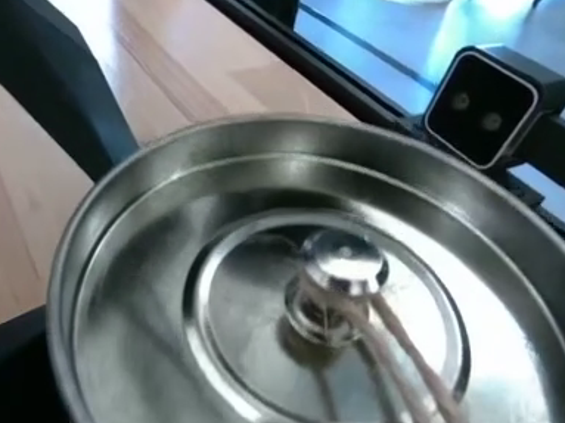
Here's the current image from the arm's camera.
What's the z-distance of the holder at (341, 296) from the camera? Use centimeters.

7.7 cm

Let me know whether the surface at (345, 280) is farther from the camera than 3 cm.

yes

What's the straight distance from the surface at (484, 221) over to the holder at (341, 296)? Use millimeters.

36 mm

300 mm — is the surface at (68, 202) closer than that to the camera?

yes

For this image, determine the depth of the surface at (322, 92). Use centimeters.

30.4 cm

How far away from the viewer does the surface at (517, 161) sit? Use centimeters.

23.9 cm

